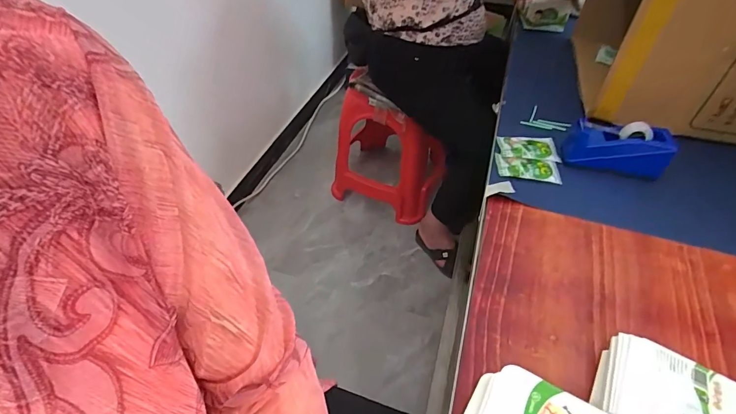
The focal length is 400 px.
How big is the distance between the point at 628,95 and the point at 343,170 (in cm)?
84.9

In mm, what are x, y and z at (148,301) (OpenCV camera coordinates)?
(-100, 43, 179)

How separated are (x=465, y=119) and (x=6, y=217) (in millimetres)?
1103

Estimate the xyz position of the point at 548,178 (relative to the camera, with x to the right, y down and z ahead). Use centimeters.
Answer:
(29.4, -4.6, 64.4)

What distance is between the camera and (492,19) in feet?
4.441

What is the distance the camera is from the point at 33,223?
0.142 meters

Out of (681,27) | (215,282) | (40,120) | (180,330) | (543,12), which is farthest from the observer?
(543,12)

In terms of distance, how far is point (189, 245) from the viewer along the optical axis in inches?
7.57

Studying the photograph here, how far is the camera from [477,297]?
495 mm

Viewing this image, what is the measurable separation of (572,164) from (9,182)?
2.358ft

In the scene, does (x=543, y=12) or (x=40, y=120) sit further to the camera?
(x=543, y=12)

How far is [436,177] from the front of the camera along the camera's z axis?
4.204ft

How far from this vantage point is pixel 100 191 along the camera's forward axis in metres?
0.151

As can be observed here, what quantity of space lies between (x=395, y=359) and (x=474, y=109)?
714 mm

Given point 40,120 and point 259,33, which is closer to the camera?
point 40,120

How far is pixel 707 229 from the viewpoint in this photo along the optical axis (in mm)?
799

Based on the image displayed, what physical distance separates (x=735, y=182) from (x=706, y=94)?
202mm

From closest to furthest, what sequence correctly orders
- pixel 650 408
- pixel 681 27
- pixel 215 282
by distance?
pixel 215 282 < pixel 650 408 < pixel 681 27

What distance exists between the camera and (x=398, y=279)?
3.972ft

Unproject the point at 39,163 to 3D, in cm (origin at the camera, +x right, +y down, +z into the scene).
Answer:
(-11.6, -1.5, 13.9)

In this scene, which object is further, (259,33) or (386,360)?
(259,33)

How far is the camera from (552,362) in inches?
17.61

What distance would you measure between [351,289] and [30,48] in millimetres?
1093
